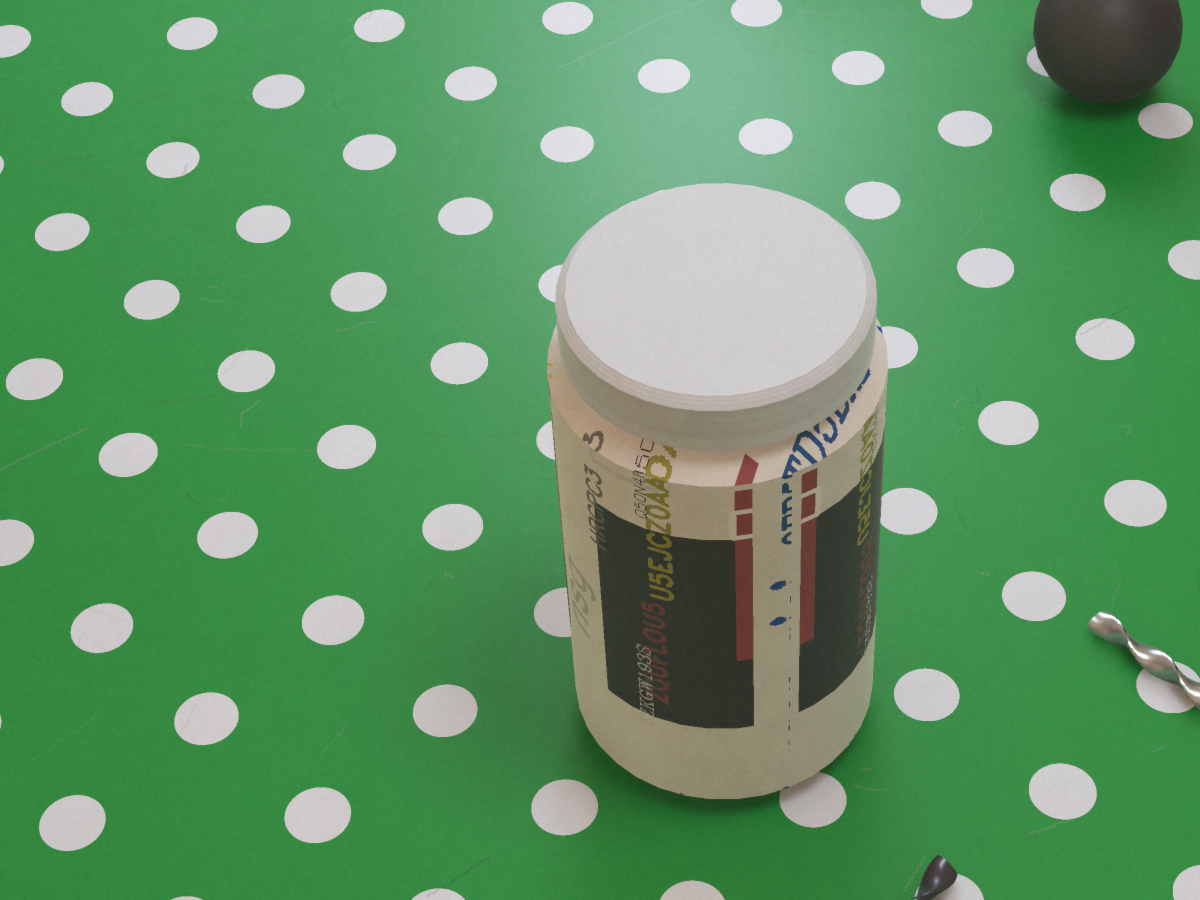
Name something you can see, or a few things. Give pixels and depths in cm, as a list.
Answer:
- jar (720, 485): 49.5 cm

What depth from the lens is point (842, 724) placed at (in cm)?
57.1

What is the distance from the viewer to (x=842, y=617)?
21.34 inches

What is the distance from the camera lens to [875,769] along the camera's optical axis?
583 mm

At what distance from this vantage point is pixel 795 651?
1.767 ft

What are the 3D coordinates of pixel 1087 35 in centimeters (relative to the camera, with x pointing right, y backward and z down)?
(12.9, -69.9, -11.0)

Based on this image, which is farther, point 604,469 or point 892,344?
point 892,344

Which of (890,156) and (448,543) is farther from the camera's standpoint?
(890,156)

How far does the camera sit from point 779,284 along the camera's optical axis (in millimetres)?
502

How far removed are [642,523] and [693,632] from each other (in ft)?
0.10

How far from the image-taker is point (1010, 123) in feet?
2.37

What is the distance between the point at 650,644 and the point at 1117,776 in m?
0.12

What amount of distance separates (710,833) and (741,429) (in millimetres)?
122

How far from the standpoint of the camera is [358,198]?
0.71 meters

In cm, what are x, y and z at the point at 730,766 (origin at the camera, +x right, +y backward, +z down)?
(2.8, -56.3, 6.7)

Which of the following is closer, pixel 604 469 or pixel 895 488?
pixel 604 469

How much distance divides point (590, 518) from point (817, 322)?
0.06 m

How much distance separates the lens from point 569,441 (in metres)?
0.51
